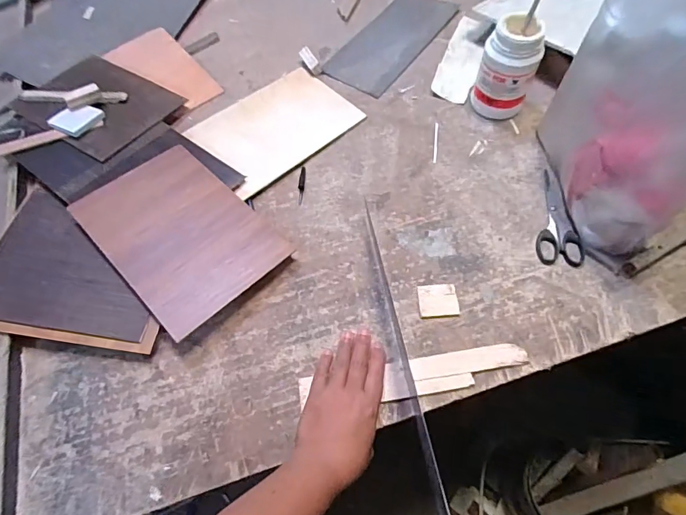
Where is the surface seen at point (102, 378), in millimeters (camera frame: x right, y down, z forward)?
(-283, 142, 513)

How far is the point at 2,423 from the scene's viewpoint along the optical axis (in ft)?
1.56

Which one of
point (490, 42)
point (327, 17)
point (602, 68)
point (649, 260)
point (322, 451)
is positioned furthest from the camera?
point (327, 17)

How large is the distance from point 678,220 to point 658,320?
0.513ft

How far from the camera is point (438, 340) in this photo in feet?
1.74

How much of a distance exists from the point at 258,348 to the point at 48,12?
80.3 cm

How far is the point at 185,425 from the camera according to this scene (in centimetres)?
48.5

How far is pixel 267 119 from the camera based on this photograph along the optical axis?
2.276 ft

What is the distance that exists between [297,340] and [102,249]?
269 millimetres

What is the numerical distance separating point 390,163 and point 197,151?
28.5 cm

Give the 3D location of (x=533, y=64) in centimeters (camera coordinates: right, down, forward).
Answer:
(26.3, -26.8, 61.9)

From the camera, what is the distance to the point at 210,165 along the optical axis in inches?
24.85

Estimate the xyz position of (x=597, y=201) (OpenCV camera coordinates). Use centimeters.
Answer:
(30.5, -6.7, 53.7)

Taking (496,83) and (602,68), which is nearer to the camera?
(602,68)

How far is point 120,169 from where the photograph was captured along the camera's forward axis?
2.061ft

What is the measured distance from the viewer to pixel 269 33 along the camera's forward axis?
79.7 centimetres

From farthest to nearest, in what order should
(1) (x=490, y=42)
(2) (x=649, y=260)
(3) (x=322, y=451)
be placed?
(1) (x=490, y=42)
(2) (x=649, y=260)
(3) (x=322, y=451)

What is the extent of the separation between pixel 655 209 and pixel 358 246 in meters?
0.34

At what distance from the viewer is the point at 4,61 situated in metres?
0.75

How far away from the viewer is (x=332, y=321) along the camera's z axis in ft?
1.77

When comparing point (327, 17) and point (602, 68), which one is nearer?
point (602, 68)

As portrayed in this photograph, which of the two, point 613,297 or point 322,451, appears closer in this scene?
point 322,451

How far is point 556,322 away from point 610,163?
0.19 meters
